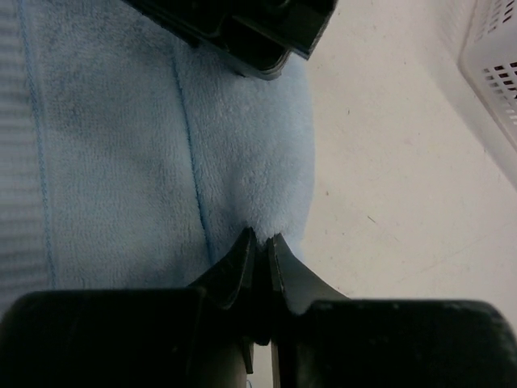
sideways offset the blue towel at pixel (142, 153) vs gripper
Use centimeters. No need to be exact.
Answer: Left 6 centimeters
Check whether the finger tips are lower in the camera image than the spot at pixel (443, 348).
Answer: No
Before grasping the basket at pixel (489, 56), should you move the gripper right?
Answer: Yes
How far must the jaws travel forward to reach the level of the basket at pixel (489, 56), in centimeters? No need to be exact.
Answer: Approx. 22 centimeters
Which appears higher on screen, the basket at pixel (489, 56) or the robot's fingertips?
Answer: The basket at pixel (489, 56)
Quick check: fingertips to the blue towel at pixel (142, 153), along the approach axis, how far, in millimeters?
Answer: Approx. 31 millimeters
